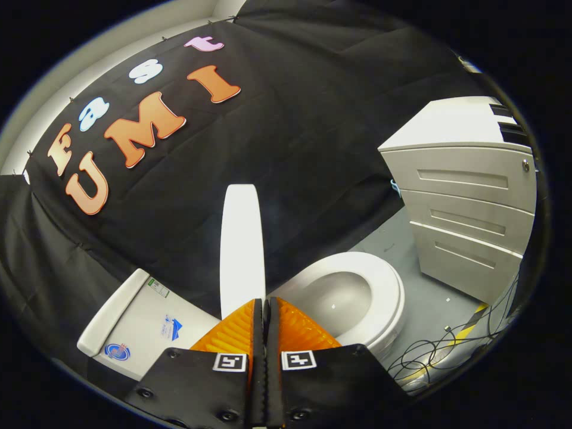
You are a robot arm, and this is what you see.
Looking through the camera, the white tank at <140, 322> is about 9.3 inches away.
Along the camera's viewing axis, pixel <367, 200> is 41.8 inches out.
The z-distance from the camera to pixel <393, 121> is 39.8 inches.
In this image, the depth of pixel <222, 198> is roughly 33.0 inches.
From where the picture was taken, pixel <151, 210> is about 29.3 inches away.
